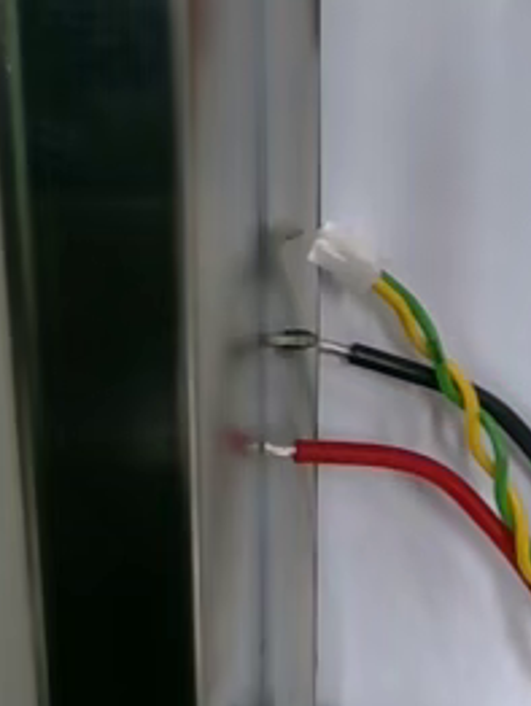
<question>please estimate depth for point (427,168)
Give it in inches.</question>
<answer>Approximately 3.6 in.</answer>
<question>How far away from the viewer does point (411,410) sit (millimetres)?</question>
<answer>Approximately 100 mm.</answer>
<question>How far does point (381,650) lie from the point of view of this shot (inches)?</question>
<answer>Approximately 4.3 in.</answer>
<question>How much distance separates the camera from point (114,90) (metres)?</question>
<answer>Approximately 0.062 m.</answer>
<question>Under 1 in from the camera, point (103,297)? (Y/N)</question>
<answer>N.</answer>
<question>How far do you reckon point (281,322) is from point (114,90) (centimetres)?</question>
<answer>Approximately 3.4 cm.</answer>
